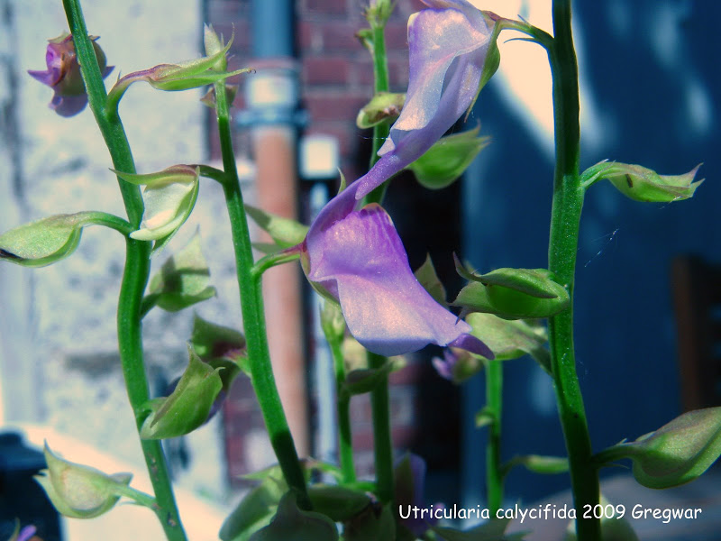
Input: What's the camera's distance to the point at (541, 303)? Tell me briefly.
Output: It's about 86 millimeters away.
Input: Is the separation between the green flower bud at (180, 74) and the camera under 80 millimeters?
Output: Nope
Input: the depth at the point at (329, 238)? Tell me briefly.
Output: Estimated at 90 millimeters.
